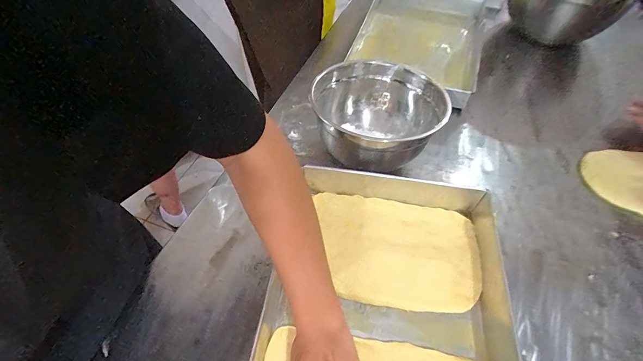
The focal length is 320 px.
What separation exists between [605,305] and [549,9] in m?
0.629

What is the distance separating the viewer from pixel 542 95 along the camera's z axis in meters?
0.713

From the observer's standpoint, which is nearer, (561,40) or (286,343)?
(286,343)

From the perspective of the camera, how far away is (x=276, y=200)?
0.278 m

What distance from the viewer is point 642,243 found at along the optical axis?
48.4 cm

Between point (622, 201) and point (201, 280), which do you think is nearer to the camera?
point (201, 280)

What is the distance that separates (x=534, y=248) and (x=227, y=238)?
0.448m

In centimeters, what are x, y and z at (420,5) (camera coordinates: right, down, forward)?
(26.9, -47.4, 86.8)

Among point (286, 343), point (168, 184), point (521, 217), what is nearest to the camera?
point (286, 343)

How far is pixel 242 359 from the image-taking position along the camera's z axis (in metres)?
0.371

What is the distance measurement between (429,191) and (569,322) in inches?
9.07

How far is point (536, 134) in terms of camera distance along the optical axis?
620 millimetres

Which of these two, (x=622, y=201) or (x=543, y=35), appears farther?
(x=543, y=35)

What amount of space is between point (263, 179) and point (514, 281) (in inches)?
14.55

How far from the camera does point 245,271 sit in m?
0.440

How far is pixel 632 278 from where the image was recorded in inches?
17.36

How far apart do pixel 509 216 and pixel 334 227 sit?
0.277m

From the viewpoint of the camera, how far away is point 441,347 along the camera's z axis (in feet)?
1.226

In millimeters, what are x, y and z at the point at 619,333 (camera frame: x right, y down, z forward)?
(364, 187, 391)

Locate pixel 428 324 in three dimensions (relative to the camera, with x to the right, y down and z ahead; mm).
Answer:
(130, 175, 390)

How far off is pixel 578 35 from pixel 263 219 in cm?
86.7

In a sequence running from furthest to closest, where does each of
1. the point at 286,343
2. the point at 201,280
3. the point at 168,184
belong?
the point at 168,184 > the point at 201,280 > the point at 286,343

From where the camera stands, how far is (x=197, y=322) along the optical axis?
0.400 meters
